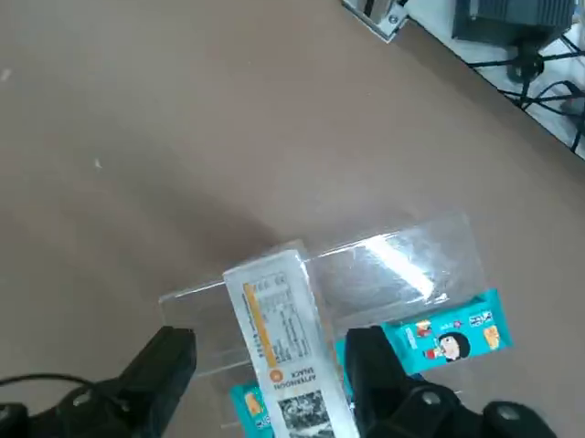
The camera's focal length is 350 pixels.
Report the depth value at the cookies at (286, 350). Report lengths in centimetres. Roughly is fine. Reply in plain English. The range from the camera to the cookies at (286, 350) is 16 cm.
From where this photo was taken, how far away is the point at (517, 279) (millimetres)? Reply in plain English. The distance between the lens and the point at (517, 279) is 460 mm.
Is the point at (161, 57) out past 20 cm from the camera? yes
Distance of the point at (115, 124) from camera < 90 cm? yes
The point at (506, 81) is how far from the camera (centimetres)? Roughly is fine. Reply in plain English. The distance between the lens and the point at (506, 81) is 46 cm.
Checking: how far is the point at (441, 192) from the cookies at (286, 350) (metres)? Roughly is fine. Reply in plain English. The estimated distance from the cookies at (286, 350) to the point at (441, 192) is 0.37 m.
